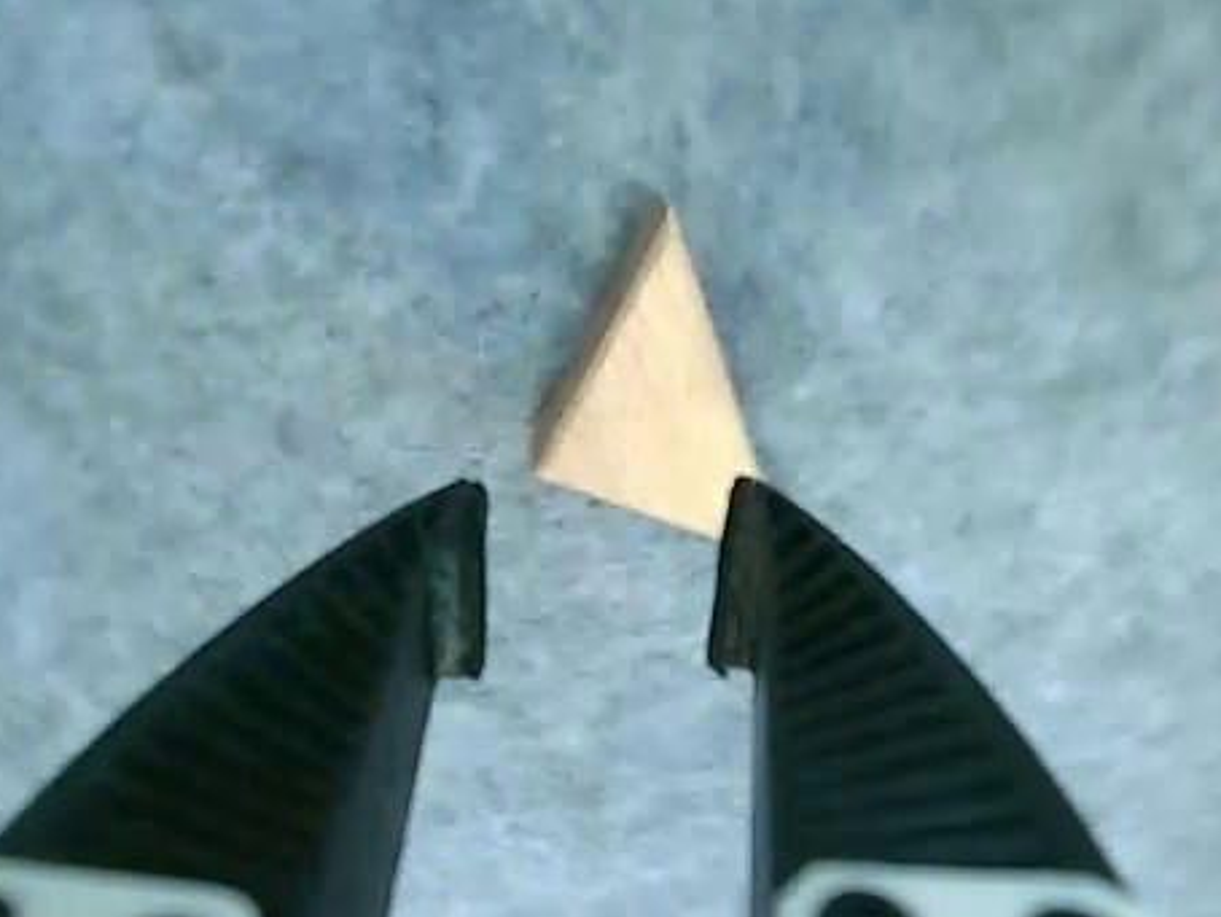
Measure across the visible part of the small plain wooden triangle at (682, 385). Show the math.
Real span ≈ 2.2 cm
Opposite edges: (587, 334), (741, 417)
Span in pixels = √((741 - 587)² + (417 - 334)²) = 175 px
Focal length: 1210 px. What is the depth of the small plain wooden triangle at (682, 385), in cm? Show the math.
Depth = focal length · real span / span in pixels = 1210 · 2.2 / 175 = 15.2 cm
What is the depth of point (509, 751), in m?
0.164
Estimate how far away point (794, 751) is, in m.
0.089
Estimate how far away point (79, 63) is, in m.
0.126
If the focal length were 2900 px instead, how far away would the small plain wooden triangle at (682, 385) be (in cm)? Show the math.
Depth = focal length · real span / span in pixels = 2900 · 2.2 / 175 = 36.5 cm
